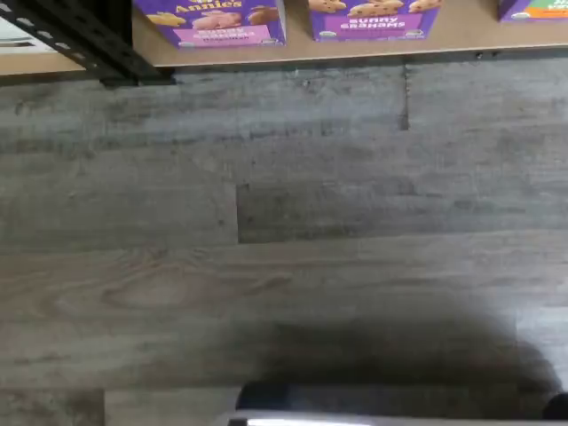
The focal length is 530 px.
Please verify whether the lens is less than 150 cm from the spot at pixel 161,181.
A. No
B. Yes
B
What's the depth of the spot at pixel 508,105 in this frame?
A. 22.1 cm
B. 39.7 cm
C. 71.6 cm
C
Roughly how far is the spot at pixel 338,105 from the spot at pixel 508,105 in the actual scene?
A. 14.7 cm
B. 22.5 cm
B
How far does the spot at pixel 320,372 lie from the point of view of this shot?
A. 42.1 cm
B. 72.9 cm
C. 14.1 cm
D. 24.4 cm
B
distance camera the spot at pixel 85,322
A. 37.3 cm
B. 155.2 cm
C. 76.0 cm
C
